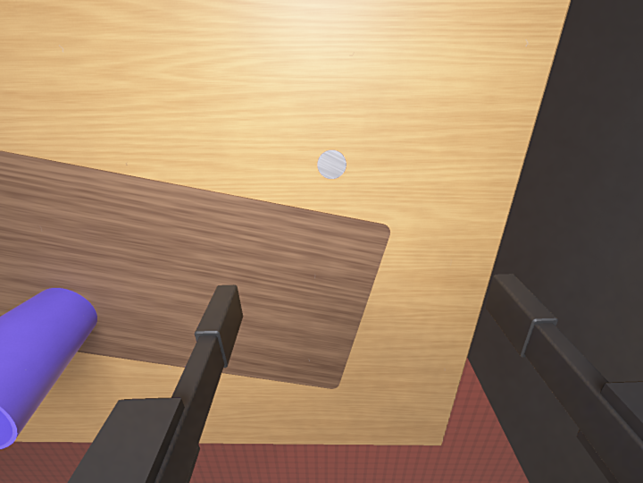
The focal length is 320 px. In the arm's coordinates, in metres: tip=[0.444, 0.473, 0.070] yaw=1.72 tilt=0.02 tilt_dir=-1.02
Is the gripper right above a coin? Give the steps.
Coin: at (331, 164)
Going straight down, the gripper lands at: (346, 189)
Offset right in the image ≈ -0.011 m
Offset up in the image ≈ 0.021 m
Image right, in the arm's axes = (cos(yaw), sin(yaw)) = (cos(1.72), sin(1.72)) = (-0.149, 0.989)
Image up, in the arm's axes = (-sin(yaw), cos(yaw)) = (-0.989, -0.149)
Move = offset right × image right + offset up × image up = -0.011 × (-0.149, 0.989) + 0.021 × (-0.989, -0.149) = (-0.019, -0.014) m
Target = tip + move = (0.444, 0.473) + (-0.019, -0.014) = (0.425, 0.459) m
Length of the move = √((-0.019)² + (-0.014)²) = 0.024 m
Lined up (within 0.02 m)? 0.024 ≥ 0.02, so no
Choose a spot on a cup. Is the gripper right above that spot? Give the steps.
Cup: at (37, 352)
Going straight down, the gripper lands at: (346, 189)
Offset right in the image ≈ -0.247 m
Offset up in the image ≈ -0.101 m
Image right, in the arm's axes = (cos(yaw), sin(yaw)) = (cos(1.72), sin(1.72)) = (-0.149, 0.989)
Image up, in the arm's axes = (-sin(yaw), cos(yaw)) = (-0.989, -0.149)
Move = offset right × image right + offset up × image up = -0.247 × (-0.149, 0.989) + (-0.101) × (-0.989, -0.149) = (0.137, -0.229) m
Target = tip + move = (0.444, 0.473) + (0.137, -0.229) = (0.581, 0.244) m
Length of the move = √(0.137² + (-0.229)²) = 0.267 m
Lined up (within 0.02 m)? 0.267 ≥ 0.02, so no
